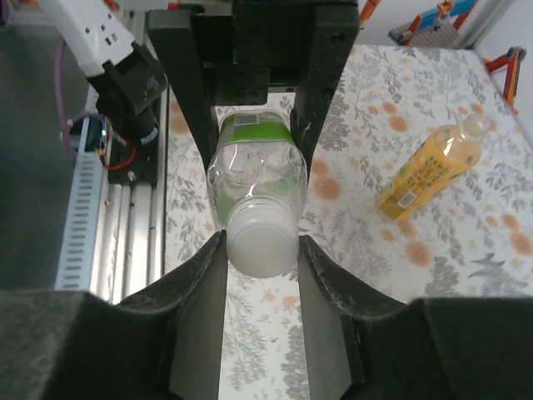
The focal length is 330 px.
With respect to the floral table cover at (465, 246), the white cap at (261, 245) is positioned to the left in the frame.
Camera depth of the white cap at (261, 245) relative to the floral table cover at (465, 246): closer.
